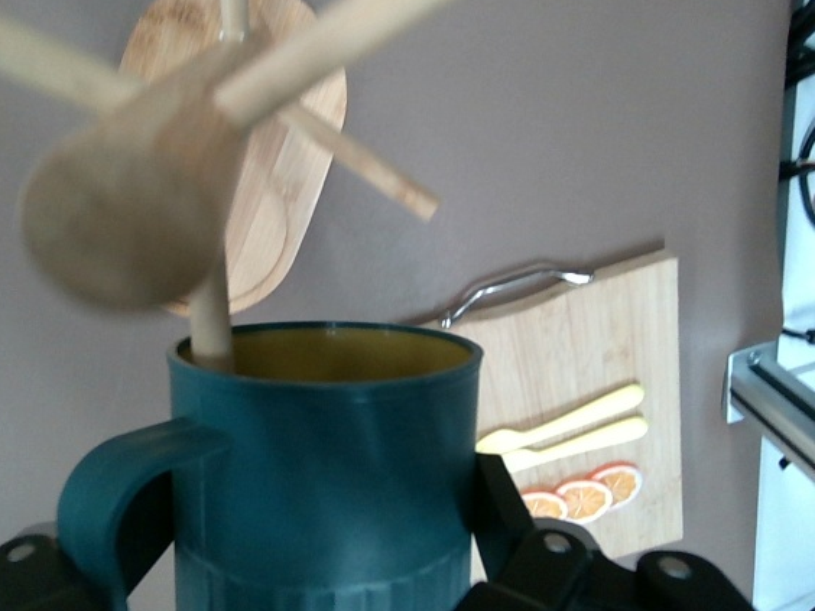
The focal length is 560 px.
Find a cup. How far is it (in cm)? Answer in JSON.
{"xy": [318, 461], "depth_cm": 10.8}
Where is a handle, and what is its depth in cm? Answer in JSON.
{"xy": [116, 497], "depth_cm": 9.9}
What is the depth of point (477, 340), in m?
0.42
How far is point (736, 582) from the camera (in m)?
0.62
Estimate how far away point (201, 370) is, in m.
0.11
